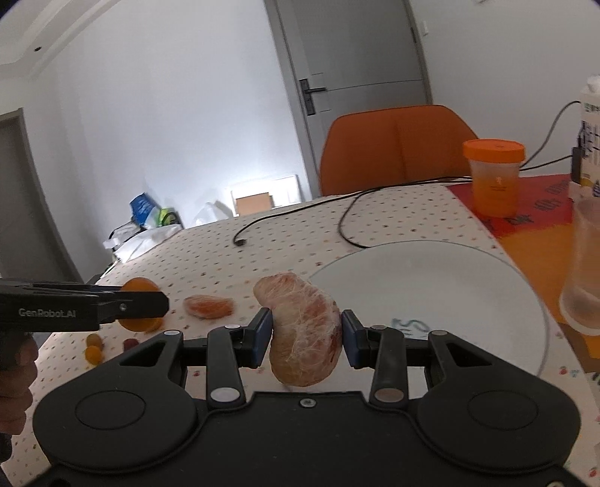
Find the distance between the spot at 225,359 and the camera. Don't use digits.
Answer:
seven centimetres
Find the distance between the spot at 364,99 and the camera. Don't use digits.
Answer:
one hundred fifty-two centimetres
Find the distance between the spot at 376,104 and the camera. Don't use digits.
Answer:
one hundred fifty-three centimetres
Find the distance between the spot at 373,468 and the camera. Don't use digits.
Answer:
four centimetres
Find the distance between the spot at 452,233 and the camera. Don't use digits.
Answer:
thirty-four centimetres
